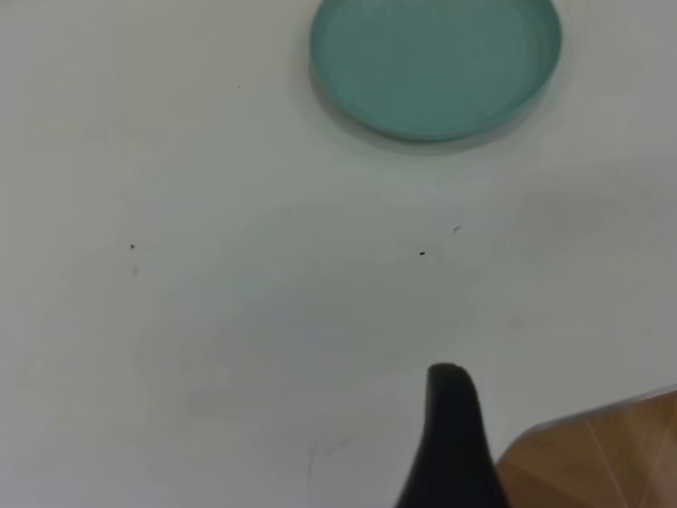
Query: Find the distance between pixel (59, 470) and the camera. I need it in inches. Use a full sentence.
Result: The depth of pixel (59, 470) is 17 in.
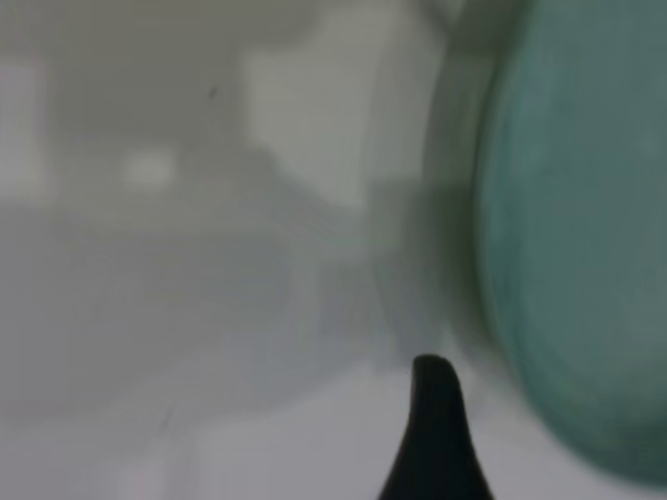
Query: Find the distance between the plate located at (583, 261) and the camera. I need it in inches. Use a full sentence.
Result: The depth of the plate located at (583, 261) is 8 in.
